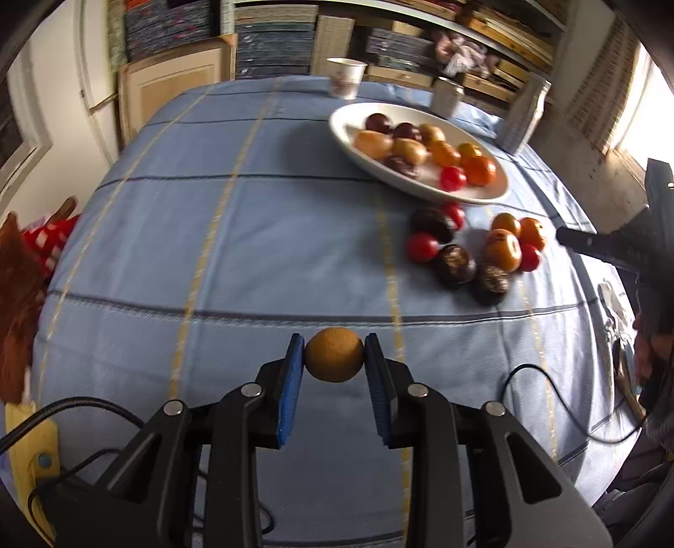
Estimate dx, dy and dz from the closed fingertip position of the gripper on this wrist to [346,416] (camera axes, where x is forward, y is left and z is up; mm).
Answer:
(19, -9, -54)

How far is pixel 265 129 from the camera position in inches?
12.84

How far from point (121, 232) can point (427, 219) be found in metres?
0.298

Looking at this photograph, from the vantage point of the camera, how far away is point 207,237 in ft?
0.691

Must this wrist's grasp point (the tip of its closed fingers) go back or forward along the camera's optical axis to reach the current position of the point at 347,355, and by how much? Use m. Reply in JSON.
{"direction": "back", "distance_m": 0.018}

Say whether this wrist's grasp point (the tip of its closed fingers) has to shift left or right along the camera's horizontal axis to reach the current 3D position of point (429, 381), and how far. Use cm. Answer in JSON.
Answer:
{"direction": "right", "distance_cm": 7.0}

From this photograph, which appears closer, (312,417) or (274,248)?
(312,417)

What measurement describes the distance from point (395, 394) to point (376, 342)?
0.037 metres

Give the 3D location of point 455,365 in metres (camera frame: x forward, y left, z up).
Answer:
(0.176, -0.093, -0.067)

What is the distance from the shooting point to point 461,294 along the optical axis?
0.211 metres

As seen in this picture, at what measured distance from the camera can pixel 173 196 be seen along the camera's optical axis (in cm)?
23.2

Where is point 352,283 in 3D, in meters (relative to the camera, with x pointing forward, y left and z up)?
(0.204, -0.015, -0.004)

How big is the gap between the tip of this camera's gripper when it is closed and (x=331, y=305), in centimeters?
6.3

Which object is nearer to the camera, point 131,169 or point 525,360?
point 525,360

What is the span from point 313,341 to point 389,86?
64.7 cm

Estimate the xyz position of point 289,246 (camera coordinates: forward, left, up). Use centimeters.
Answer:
(21.6, 3.7, 2.7)

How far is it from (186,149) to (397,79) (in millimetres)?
1262

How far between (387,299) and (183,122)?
1.386 ft

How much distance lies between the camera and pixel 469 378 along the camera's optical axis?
0.170 metres

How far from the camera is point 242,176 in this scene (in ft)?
0.853

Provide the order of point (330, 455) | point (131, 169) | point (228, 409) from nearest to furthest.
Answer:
point (228, 409)
point (330, 455)
point (131, 169)

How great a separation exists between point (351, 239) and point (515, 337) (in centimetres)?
18.1

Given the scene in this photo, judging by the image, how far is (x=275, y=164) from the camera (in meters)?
0.276

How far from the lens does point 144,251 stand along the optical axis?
19.3 cm

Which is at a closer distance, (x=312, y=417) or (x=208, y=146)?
(x=312, y=417)

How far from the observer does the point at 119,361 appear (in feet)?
0.459

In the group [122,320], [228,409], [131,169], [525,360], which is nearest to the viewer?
[228,409]
